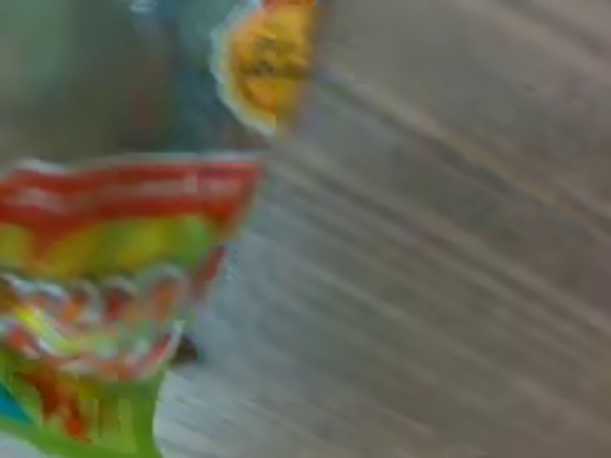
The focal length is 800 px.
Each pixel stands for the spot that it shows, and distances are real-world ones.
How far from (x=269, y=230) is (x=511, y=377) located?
6.1cm

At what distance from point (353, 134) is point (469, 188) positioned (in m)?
0.024

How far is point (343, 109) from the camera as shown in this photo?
15.6 centimetres

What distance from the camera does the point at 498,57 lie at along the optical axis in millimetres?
152

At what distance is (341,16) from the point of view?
0.148 meters

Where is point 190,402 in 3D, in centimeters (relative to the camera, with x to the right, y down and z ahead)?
(-2.7, 4.1, 19.0)

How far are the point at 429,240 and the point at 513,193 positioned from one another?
1.8 centimetres

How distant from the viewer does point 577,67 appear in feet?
0.504

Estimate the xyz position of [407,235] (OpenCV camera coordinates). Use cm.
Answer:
(1.9, 0.1, 16.9)

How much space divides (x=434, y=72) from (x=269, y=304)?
59 millimetres

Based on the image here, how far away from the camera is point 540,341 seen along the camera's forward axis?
180 millimetres

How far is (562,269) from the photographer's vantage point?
0.172 m

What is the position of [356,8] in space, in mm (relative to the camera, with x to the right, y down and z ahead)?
(8, -39, 148)

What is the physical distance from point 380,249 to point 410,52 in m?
0.041

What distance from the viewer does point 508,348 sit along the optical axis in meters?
0.181

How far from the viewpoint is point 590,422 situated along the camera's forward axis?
19.0 centimetres

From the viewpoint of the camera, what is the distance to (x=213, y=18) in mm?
127
